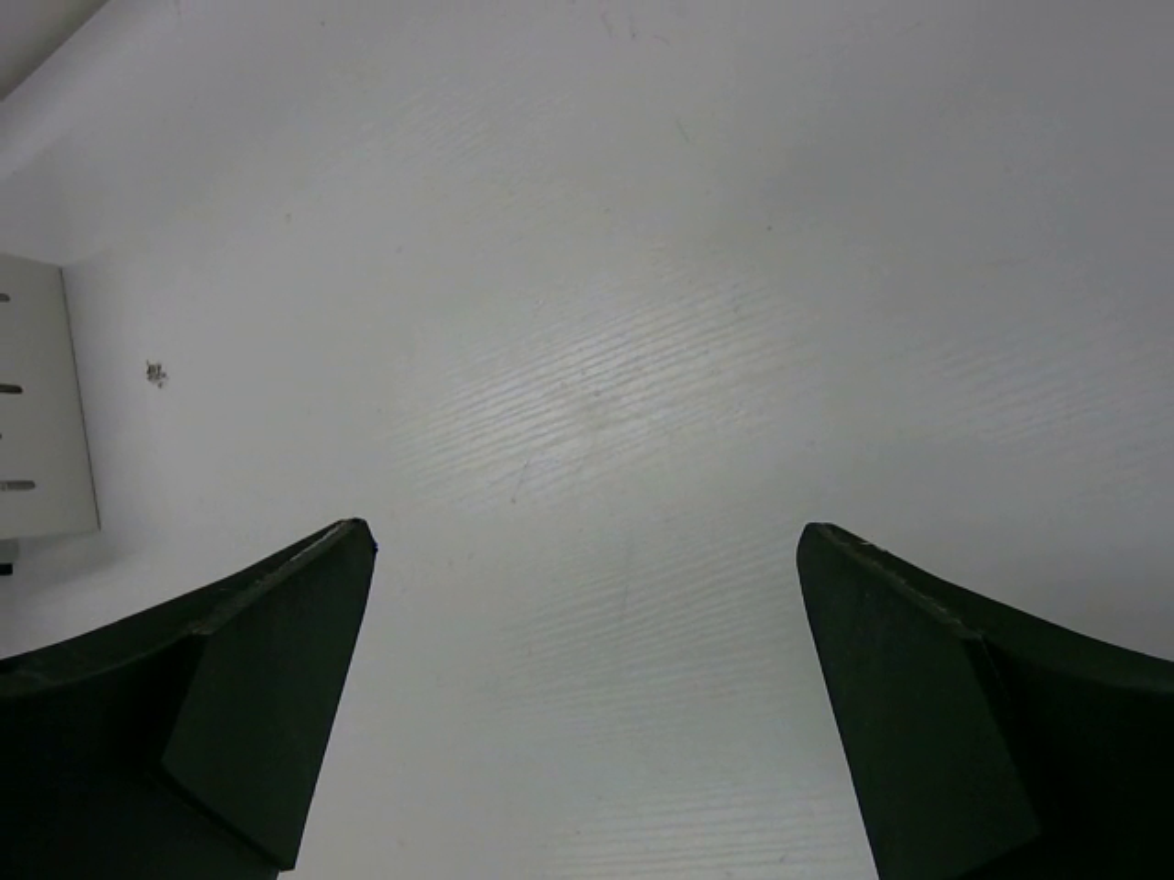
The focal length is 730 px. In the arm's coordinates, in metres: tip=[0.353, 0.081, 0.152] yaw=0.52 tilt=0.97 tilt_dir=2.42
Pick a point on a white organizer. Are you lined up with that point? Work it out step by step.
White organizer: pixel (46, 486)
Spot straight below the gripper: (751, 503)
Offset right in the image ~ -0.431 m
Offset up in the image ~ 0.007 m
Image right, in the arm's axes = (cos(yaw), sin(yaw)) = (cos(0.52), sin(0.52)) = (0.868, 0.497)
Image up, in the arm's axes = (-sin(yaw), cos(yaw)) = (-0.497, 0.868)
Move = offset right * image right + offset up * image up = -0.431 * (0.868, 0.497) + 0.007 * (-0.497, 0.868) = (-0.378, -0.208) m
New position = tip + move = (0.353, 0.081) + (-0.378, -0.208) = (-0.025, -0.127) m
Distance to move = sqrt((-0.378)**2 + (-0.208)**2) = 0.431 m
Lined up (within 0.02 m)? 0.431 >= 0.02, so no
